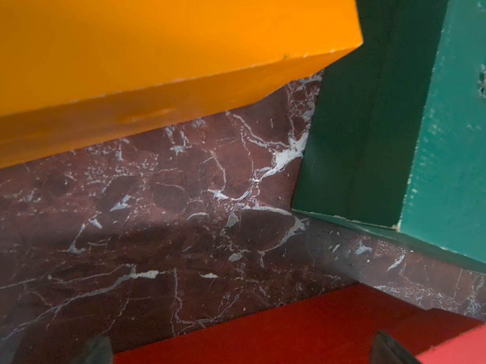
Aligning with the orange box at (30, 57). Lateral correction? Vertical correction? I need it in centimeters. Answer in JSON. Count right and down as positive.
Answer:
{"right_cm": -6.7, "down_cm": -8.6}
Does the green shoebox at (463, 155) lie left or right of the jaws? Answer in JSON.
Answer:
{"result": "right"}
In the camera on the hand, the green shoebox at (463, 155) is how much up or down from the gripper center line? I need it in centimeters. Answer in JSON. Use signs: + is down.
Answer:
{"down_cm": -2.9}
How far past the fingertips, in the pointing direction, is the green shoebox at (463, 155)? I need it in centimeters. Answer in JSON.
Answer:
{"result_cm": 10.6}
